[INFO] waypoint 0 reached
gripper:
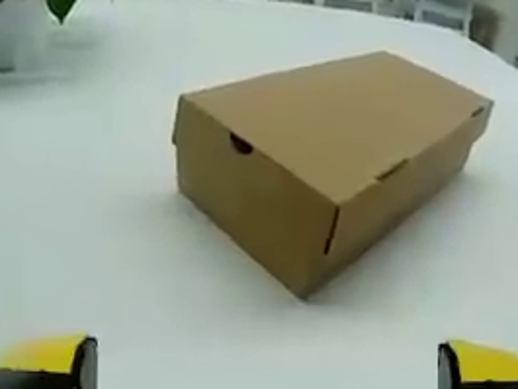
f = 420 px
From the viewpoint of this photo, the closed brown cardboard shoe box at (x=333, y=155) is 26.3 centimetres away.
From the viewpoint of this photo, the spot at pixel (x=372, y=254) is 32.4 centimetres away.
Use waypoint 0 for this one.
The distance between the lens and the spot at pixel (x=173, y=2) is 91.1 centimetres.
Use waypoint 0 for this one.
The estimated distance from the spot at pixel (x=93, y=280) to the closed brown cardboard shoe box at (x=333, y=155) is 18.7 centimetres.
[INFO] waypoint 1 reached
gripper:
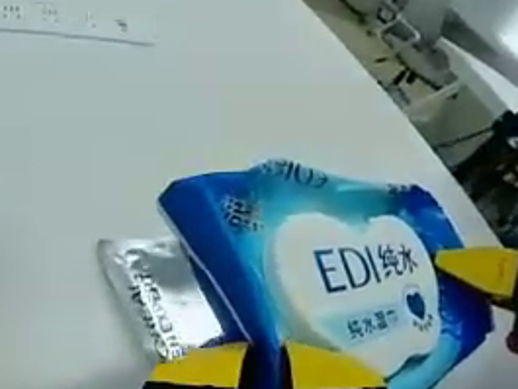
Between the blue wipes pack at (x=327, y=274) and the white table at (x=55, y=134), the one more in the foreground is the blue wipes pack.
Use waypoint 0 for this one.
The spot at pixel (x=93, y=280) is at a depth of 27.1 centimetres.
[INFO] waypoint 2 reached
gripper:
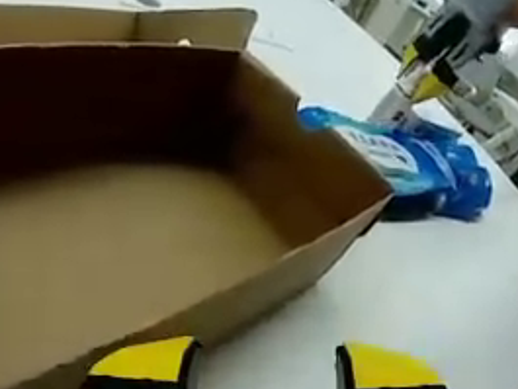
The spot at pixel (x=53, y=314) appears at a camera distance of 18.2 centimetres.
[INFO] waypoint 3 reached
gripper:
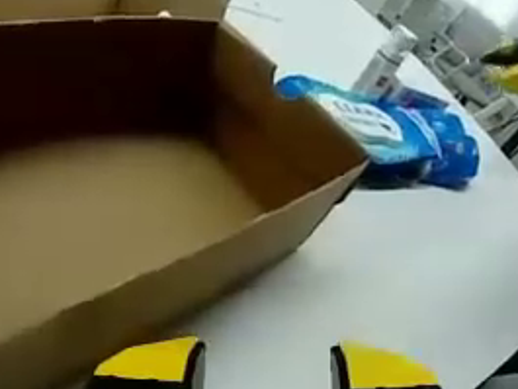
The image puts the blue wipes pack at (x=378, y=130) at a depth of 39.7 centimetres.
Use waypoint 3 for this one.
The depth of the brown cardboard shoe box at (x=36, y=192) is 22.1 centimetres.
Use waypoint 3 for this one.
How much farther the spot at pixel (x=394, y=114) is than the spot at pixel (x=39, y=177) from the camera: 23.0 centimetres.
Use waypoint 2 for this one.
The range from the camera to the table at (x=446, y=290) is 35.2 centimetres.
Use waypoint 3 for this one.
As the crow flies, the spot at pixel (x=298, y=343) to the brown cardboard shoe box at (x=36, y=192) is 18.1 centimetres.
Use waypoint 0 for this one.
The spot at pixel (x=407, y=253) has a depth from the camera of 32.9 centimetres.
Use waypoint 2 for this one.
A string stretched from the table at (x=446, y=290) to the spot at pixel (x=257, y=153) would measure 22.1 centimetres.
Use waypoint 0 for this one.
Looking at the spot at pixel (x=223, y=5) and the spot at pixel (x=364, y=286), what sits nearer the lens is the spot at pixel (x=364, y=286).
